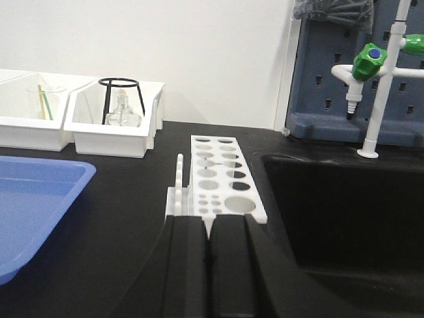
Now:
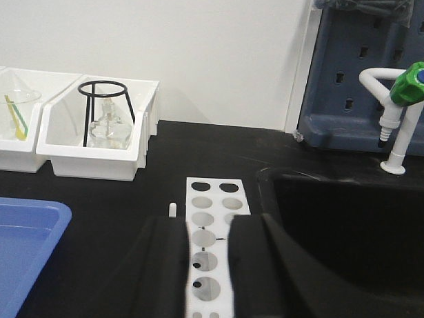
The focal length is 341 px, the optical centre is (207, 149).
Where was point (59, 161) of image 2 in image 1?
[82, 139]
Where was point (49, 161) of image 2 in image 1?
[71, 143]
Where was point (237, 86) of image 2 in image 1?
[231, 90]
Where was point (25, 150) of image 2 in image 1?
[54, 127]
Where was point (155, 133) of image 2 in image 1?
[161, 127]
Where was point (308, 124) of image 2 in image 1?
[293, 120]
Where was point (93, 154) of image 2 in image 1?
[111, 130]
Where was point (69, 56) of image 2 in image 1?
[87, 64]
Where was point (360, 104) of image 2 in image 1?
[337, 104]
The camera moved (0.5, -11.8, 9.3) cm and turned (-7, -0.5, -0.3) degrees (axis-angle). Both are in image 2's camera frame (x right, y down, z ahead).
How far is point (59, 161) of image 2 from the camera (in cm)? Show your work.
Same point in image 1: (82, 139)
Lens distortion: small
With the camera's turn undone = (82, 139) rotated by (7, 0.5, 0.3) degrees = (84, 96)
Shift in y = 96 - 161 = -65 px
Pixels from centre = 96 - 149 = -53 px
Depth = (focal length * move down - pixels from centre * move ahead) / shift = (341 * (-11.8) - (-53) * 9.3) / (-65) = (-4023.8 - (-492.9)) / (-65) = -3530.9 / (-65) = 54.3 cm
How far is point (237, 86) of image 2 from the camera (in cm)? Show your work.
Same point in image 1: (231, 90)
Lens distortion: small
With the camera's turn undone = (231, 90) rotated by (7, 0.5, 0.3) degrees = (235, 46)
Shift in y = 46 - 86 = -40 px
Pixels from centre = 46 - 149 = -103 px
Depth = (focal length * move down - pixels from centre * move ahead) / shift = (341 * (-11.8) - (-103) * 9.3) / (-40) = (-4023.8 - (-957.9)) / (-40) = -3065.9 / (-40) = 76.6 cm
